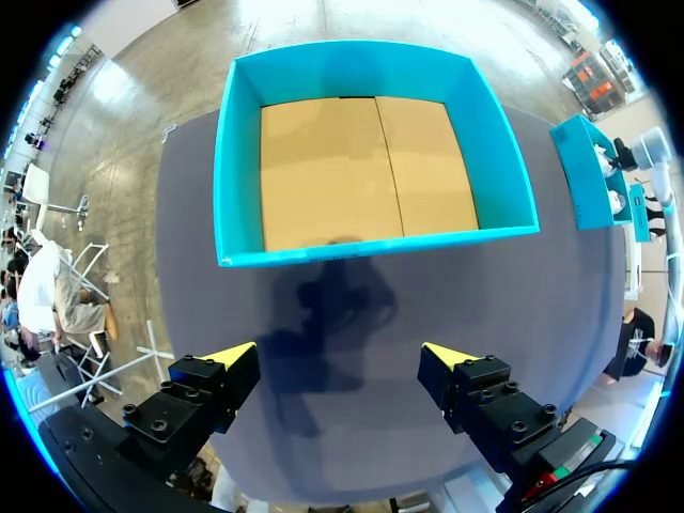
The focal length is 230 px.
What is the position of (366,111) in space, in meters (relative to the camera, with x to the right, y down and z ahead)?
(0.046, -0.265, 0.334)

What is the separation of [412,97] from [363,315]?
40.8 centimetres

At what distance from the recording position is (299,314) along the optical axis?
13.19 inches

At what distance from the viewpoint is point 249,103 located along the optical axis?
0.269 metres

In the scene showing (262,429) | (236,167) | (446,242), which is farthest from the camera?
(262,429)

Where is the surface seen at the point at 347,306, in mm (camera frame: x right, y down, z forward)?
(12, 67, 337)

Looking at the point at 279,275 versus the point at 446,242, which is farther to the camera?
the point at 279,275

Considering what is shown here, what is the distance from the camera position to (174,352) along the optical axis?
0.329 metres

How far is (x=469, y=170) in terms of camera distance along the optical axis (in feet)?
1.082

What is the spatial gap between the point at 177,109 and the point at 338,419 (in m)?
2.060

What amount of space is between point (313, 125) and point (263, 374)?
1.410 ft

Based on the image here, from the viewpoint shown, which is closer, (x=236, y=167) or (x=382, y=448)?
(x=236, y=167)

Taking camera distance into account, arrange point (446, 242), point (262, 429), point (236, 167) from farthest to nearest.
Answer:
point (262, 429) → point (236, 167) → point (446, 242)

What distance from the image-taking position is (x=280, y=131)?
0.330 meters

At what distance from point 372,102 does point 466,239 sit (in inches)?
12.09

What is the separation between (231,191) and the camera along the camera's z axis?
0.220 metres

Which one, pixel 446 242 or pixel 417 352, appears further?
pixel 417 352

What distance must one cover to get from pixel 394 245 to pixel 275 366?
0.278m

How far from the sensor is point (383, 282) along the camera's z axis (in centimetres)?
33.8

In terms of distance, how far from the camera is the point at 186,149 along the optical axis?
13.14 inches

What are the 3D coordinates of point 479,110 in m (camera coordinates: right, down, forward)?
(0.220, -0.239, 0.247)

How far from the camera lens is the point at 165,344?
42.26 inches

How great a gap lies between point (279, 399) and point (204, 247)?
29.1 cm
